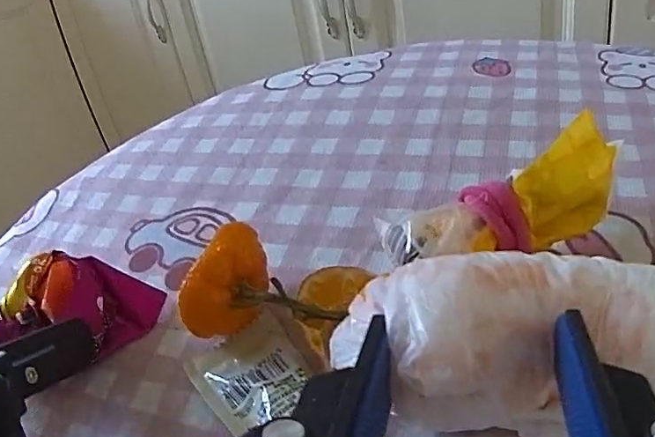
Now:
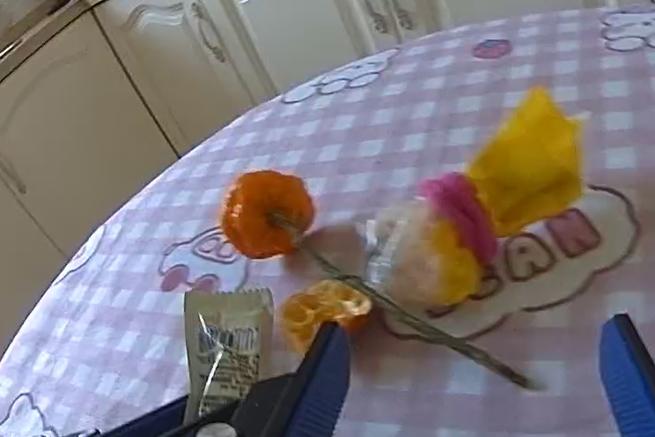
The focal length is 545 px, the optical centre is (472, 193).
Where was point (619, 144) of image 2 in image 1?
[628, 174]
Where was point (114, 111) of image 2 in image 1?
[45, 76]
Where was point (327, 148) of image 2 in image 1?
[322, 141]
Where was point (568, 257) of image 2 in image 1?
hidden
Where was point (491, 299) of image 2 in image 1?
hidden
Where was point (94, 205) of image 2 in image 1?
[11, 172]
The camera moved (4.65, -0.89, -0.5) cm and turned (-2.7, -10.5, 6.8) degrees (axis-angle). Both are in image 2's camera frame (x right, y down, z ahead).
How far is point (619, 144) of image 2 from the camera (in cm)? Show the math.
In image 1: (628, 174)
Lens distortion: small
With the camera's turn undone = (628, 174) rotated by (2.7, 10.5, -6.8) degrees = (739, 120)
Shift in x = 739 - 619 = 120 px
Pixels from centre = 739 - 472 = 267 px
Depth = (focal length × move right - pixels from centre × move ahead) / shift = (545 × 4.65 - 267 × (-0.5)) / 120 = (2534.25 - (-133.5)) / 120 = 2667.75 / 120 = 22.2 cm
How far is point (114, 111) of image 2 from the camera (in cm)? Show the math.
In image 1: (45, 76)
Lens distortion: too large to triangulate
Estimated depth ≈ 112.1 cm
